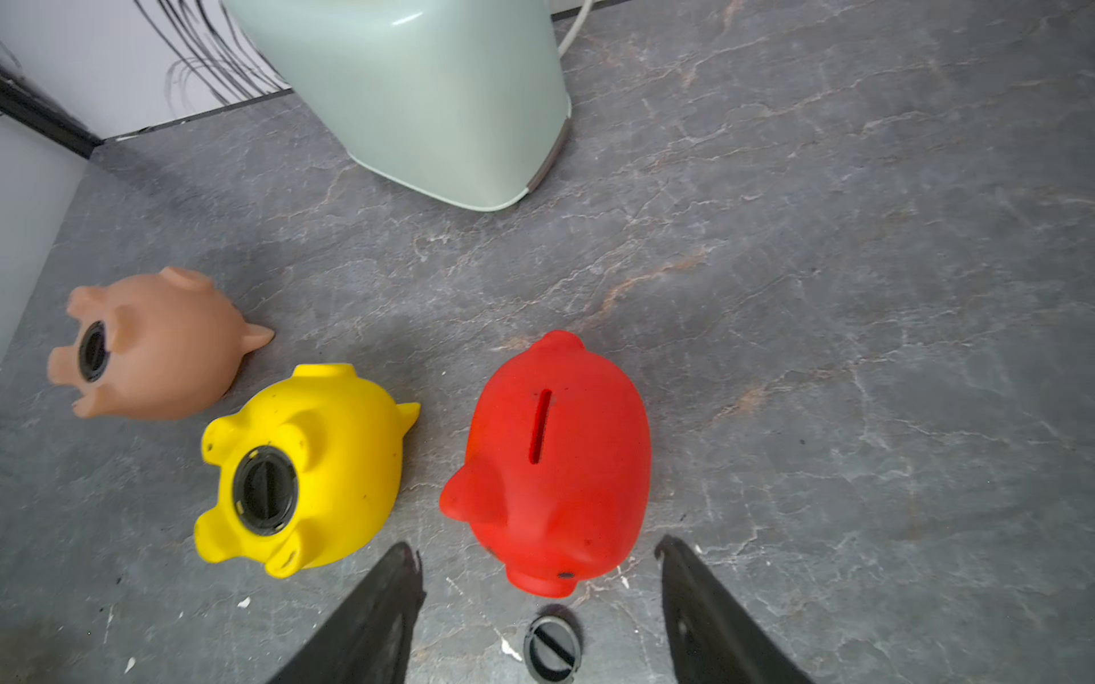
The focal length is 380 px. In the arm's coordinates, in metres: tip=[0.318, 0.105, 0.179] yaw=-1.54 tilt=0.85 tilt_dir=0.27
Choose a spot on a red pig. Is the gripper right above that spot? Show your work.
Red pig: at (549, 490)
Spot straight below the gripper: (582, 531)
Gap right in the picture ≈ -0.014 m
Gap up in the picture ≈ 0.015 m
Picture right, in the arm's axes = (cos(yaw), sin(yaw)) = (cos(-1.54), sin(-1.54)) = (0.031, -1.000)
Picture up, in the arm's axes = (-sin(yaw), cos(yaw)) = (1.000, 0.031)
Move = gap right × picture right + gap up × picture up = -0.014 × (0.031, -1.000) + 0.015 × (1.000, 0.031) = (0.015, 0.014) m
Target = tip + move = (0.318, 0.105) + (0.015, 0.014) = (0.333, 0.119) m
Distance to move = √(0.015² + 0.014²) = 0.021 m
Lined up (within 0.02 m)? 0.021 ≥ 0.02, so no
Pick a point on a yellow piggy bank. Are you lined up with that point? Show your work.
Yellow piggy bank: at (305, 452)
Spot straight below the gripper: (582, 531)
Gap right in the picture ≈ -0.146 m
Gap up in the picture ≈ 0.033 m
Picture right, in the arm's axes = (cos(yaw), sin(yaw)) = (cos(-1.54), sin(-1.54)) = (0.031, -1.000)
Picture up, in the arm's axes = (-sin(yaw), cos(yaw)) = (1.000, 0.031)
Move = gap right × picture right + gap up × picture up = -0.146 × (0.031, -1.000) + 0.033 × (1.000, 0.031) = (0.028, 0.147) m
Target = tip + move = (0.318, 0.105) + (0.028, 0.147) = (0.346, 0.252) m
Distance to move = √(0.028² + 0.147²) = 0.150 m
Lined up (within 0.02 m)? 0.150 ≥ 0.02, so no
